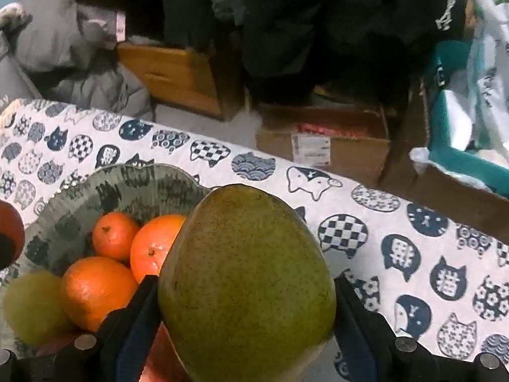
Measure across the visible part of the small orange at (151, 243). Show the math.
Actual size: about 5.2 cm
Opposite edges: (135, 278), (166, 214)
Size in pixels = sqrt((166 - 135)^2 + (278 - 214)^2) = 71 px
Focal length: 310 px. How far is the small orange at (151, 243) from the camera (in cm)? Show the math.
Depth = focal length * actual size / size in pixels = 310 * 5.2 / 71 = 22.7 cm
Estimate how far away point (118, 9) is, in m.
0.727
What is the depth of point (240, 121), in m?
0.834
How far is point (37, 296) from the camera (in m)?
0.198
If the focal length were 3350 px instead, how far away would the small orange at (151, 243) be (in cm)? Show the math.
Depth = focal length * actual size / size in pixels = 3350 * 5.2 / 71 = 245.4 cm
